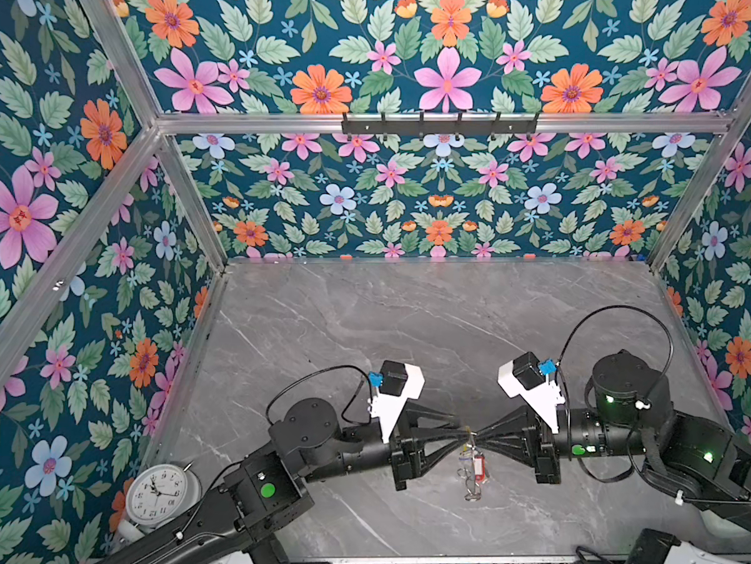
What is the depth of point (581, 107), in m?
0.944
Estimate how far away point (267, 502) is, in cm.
50.4
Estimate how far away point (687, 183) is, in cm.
108.3
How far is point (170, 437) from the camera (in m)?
0.943
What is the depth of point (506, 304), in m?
1.145
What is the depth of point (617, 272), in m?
1.213
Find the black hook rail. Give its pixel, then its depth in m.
(460, 126), 0.933 m
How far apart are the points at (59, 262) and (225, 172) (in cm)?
45.0
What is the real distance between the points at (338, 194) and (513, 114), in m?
0.440
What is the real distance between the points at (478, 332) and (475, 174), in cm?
37.2
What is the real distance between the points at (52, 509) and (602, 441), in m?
0.827
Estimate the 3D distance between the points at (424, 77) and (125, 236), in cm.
66.2
